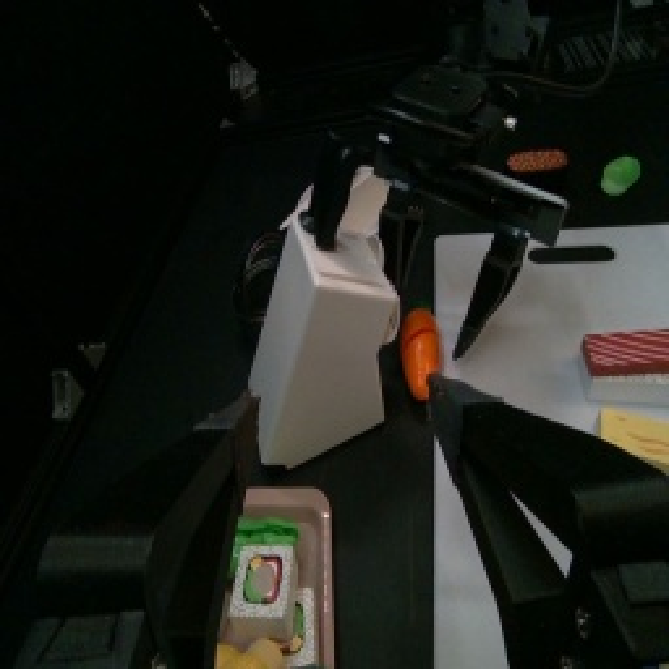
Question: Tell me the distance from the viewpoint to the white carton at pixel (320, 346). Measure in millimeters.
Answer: 286 millimeters

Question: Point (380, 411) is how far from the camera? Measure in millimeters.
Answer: 346 millimeters

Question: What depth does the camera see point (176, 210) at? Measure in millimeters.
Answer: 594 millimeters

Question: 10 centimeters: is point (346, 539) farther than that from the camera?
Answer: yes

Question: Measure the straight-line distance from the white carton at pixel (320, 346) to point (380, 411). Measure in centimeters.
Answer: 8.8 centimeters

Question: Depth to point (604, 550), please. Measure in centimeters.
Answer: 7.1 centimeters

